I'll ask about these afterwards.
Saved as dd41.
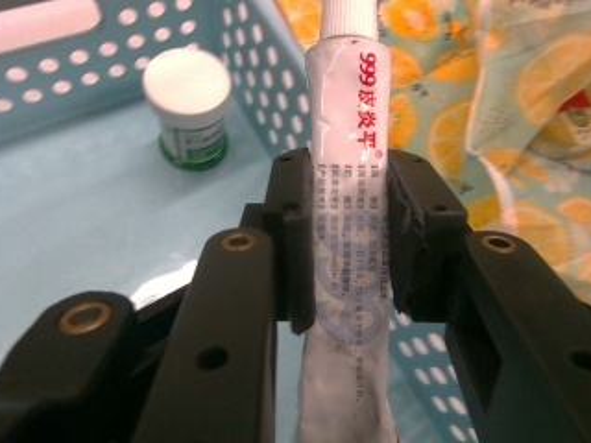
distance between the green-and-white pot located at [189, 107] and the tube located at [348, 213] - 4.8 inches
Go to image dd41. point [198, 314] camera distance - 2.5 inches
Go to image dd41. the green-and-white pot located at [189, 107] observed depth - 7.5 inches
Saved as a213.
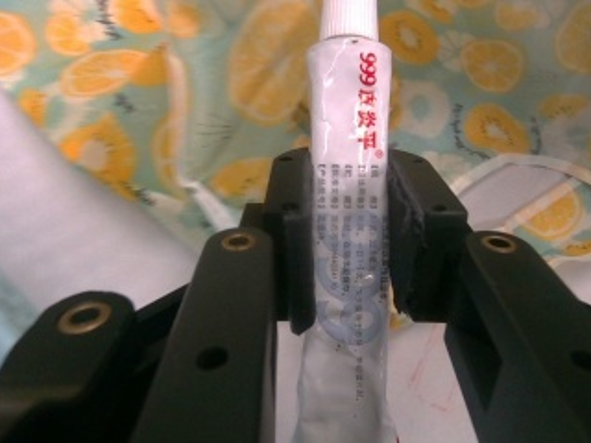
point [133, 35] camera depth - 9.9 inches
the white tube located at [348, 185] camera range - 3.5 inches
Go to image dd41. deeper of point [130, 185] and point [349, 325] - point [130, 185]
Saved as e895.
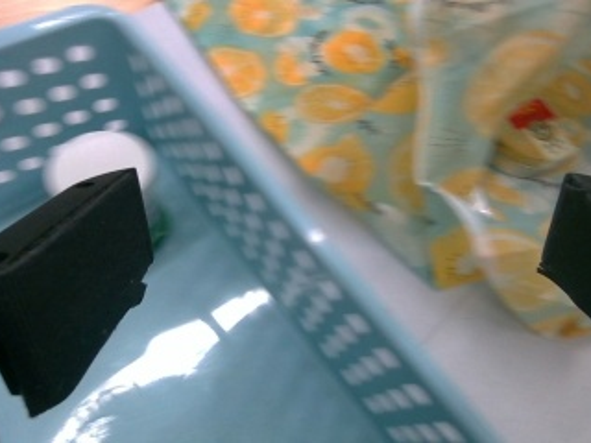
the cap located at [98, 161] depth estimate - 6.9 inches
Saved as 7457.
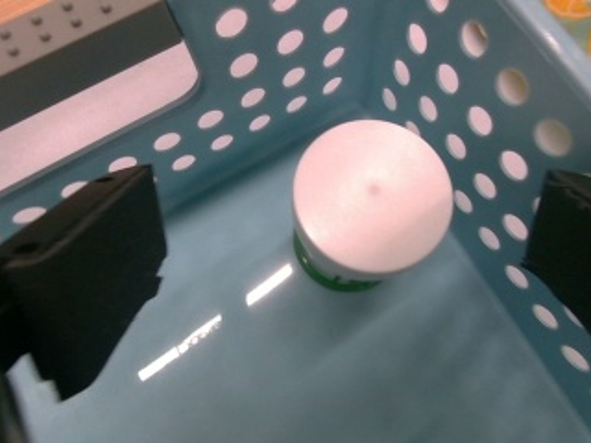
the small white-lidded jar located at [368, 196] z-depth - 3.9 inches
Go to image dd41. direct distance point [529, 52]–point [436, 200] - 6.7 inches
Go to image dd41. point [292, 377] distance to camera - 8.1 inches
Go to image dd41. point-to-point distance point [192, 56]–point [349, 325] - 6.4 inches
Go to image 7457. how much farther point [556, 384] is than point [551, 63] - 2.2 inches
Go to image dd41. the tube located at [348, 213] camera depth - 3.8 inches
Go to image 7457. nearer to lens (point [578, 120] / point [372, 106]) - point [578, 120]
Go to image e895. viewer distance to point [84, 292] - 2.7 inches
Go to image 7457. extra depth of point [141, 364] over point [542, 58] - 2.5 inches
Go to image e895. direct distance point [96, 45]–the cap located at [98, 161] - 2.2 inches
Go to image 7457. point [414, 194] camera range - 3.9 inches
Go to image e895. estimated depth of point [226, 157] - 6.3 inches
